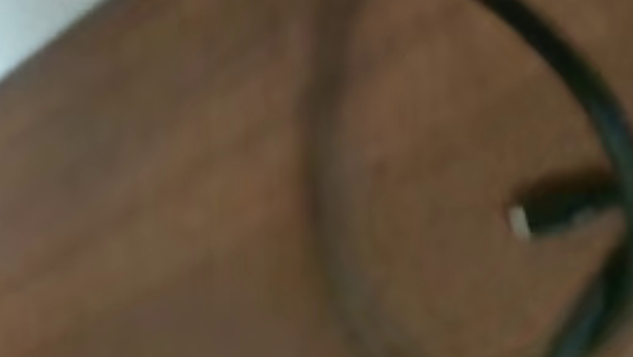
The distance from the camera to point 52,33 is 44.2cm.
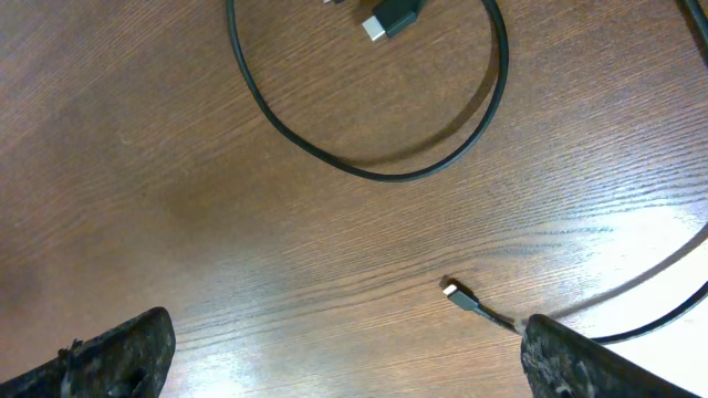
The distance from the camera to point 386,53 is 24.5cm.
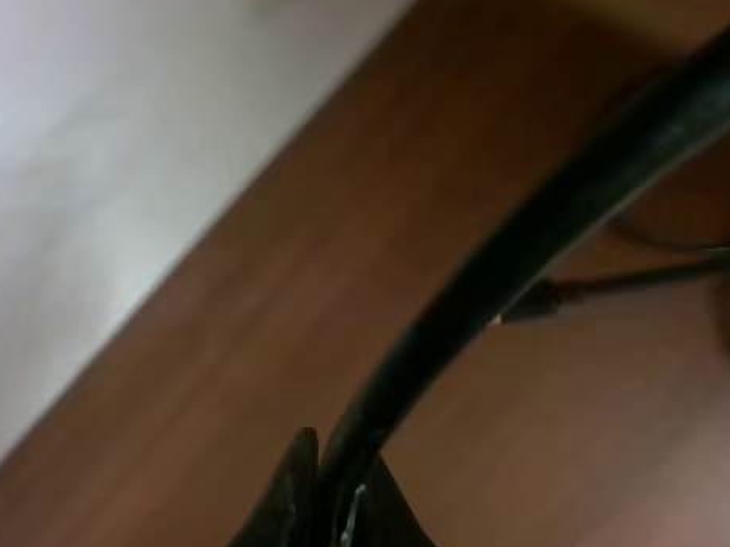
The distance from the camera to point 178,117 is 39.2cm.
